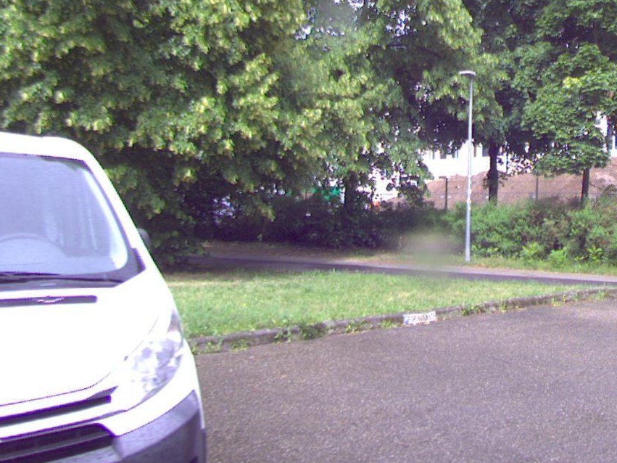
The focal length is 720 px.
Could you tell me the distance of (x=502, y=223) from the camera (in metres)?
18.4

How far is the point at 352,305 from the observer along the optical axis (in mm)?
9701

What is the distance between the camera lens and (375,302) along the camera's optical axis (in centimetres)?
984

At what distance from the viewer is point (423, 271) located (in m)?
15.3

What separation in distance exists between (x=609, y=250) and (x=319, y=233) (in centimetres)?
965

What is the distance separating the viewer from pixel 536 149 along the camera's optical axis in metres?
19.8

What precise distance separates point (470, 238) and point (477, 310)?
7.96m

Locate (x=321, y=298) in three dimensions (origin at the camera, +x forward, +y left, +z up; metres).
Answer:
(10.37, -0.21, -0.91)

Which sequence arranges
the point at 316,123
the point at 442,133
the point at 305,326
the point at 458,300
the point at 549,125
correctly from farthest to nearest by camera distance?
the point at 442,133 > the point at 549,125 > the point at 316,123 > the point at 458,300 > the point at 305,326

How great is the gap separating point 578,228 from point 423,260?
3914mm

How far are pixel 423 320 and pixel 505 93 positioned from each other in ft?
43.4

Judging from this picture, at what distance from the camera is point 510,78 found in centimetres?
2055

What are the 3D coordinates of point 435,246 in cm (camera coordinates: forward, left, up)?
(2058, -369, -42)

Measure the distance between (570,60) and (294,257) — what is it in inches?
334

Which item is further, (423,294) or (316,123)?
(316,123)

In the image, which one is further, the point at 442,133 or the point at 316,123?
the point at 442,133

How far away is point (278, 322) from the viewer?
8.13 m

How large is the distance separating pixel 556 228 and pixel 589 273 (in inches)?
86.3

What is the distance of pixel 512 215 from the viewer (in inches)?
708

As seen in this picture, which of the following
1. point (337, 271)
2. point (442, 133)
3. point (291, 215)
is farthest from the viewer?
point (291, 215)

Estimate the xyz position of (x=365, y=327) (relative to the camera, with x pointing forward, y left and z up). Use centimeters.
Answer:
(857, -69, -110)

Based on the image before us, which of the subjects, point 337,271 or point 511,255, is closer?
point 337,271

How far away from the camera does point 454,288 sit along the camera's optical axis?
1139cm
